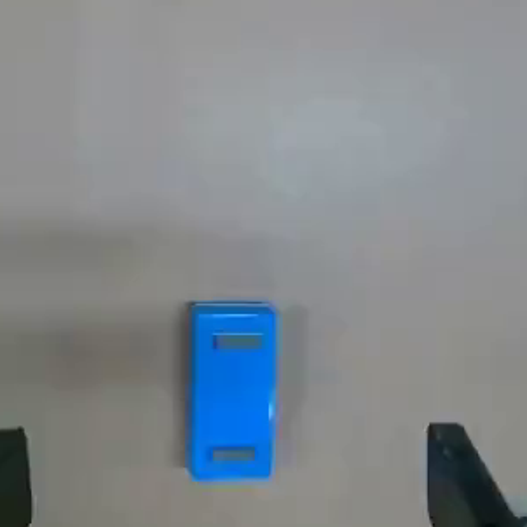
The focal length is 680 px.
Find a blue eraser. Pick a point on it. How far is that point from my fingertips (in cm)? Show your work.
Where the fingertips would meet: at (234, 428), depth ≈ 15.6 cm
Blue eraser: at (231, 398), depth ≈ 42.3 cm
Ahead = object depth - fingertip depth = 42.3 - 15.6 = 26.7 cm
Right of the fingertips ≈ -1.6 cm
Down from the fingertips ≈ 7.5 cm
Total distance = √(ahead² + right² + down²) = √(26.7² + (-1.6)² + 7.5²) = 27.8 cm
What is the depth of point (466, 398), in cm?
47.3
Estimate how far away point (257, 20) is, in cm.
45.3
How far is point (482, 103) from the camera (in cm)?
47.1
